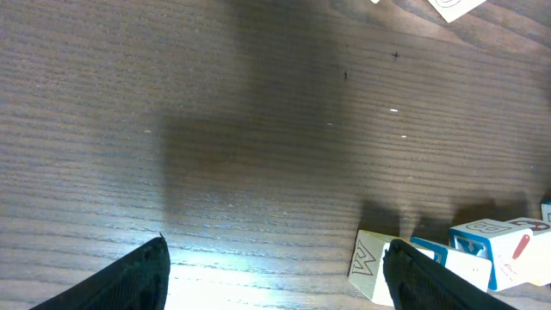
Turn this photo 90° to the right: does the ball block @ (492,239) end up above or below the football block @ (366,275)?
Below.
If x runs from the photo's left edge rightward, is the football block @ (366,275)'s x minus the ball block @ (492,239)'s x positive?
No.
